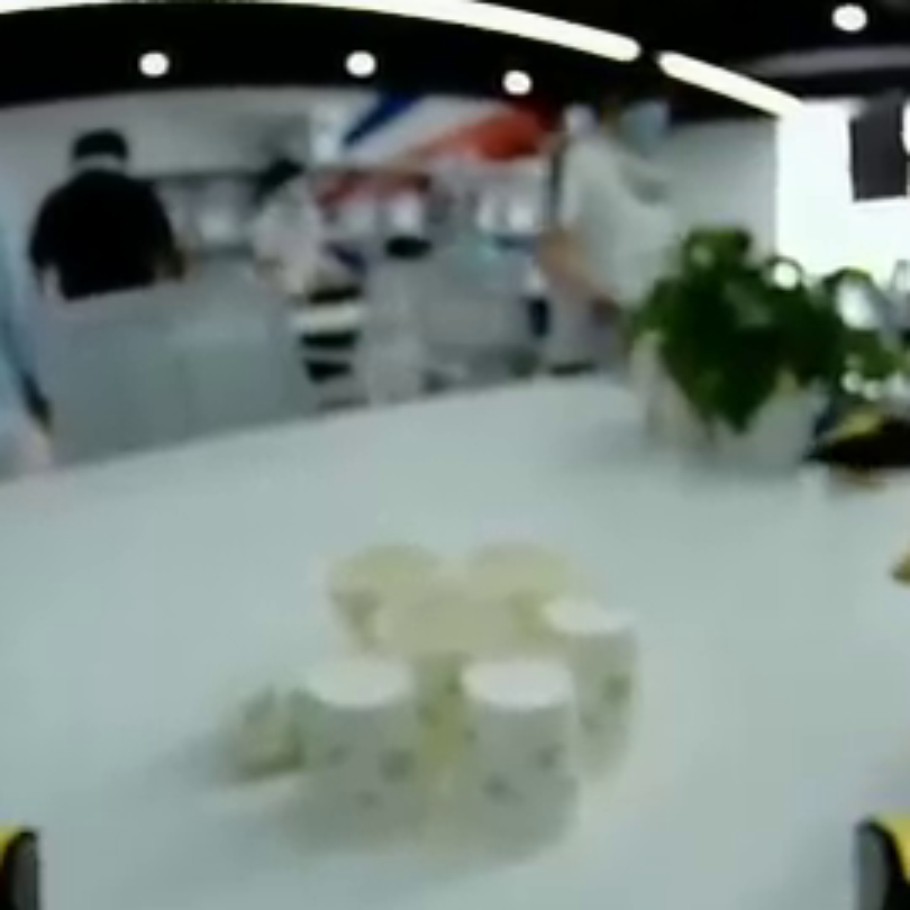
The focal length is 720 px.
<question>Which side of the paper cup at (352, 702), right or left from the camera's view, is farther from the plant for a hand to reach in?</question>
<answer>left</answer>
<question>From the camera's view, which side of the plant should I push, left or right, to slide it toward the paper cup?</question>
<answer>right</answer>
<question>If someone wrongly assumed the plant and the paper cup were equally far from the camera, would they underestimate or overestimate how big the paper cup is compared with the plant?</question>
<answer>overestimate</answer>
